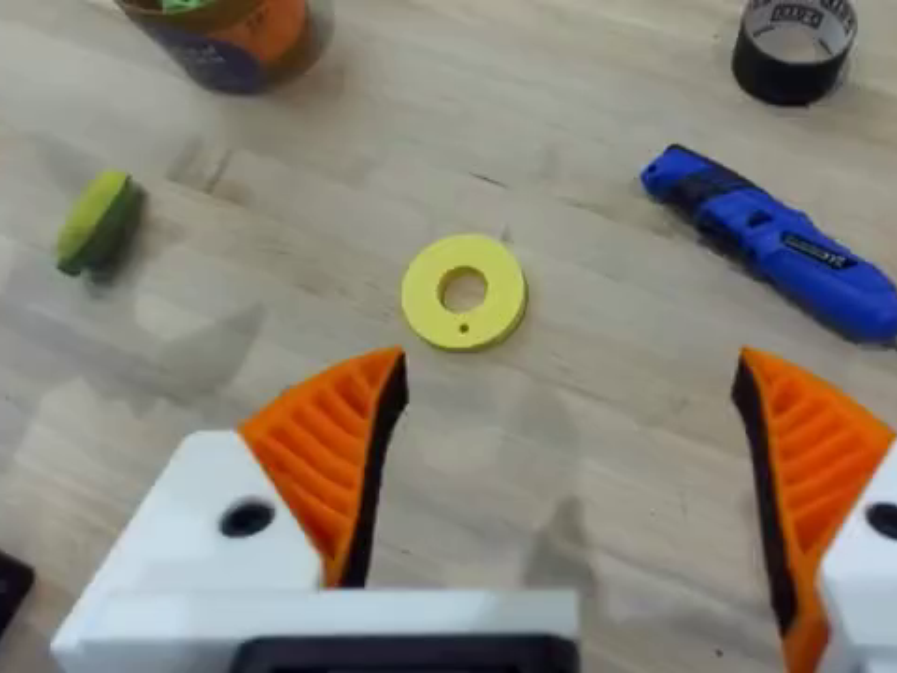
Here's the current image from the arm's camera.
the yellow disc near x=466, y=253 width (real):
9 centimeters
